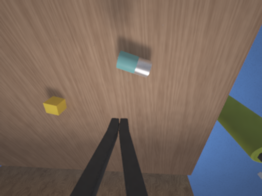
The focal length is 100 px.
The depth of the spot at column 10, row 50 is 0.17 meters.
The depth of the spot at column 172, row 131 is 0.25 meters.
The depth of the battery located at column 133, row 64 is 0.14 meters.
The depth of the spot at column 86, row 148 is 0.33 meters.
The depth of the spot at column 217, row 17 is 0.12 meters.
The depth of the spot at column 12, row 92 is 0.22 meters.
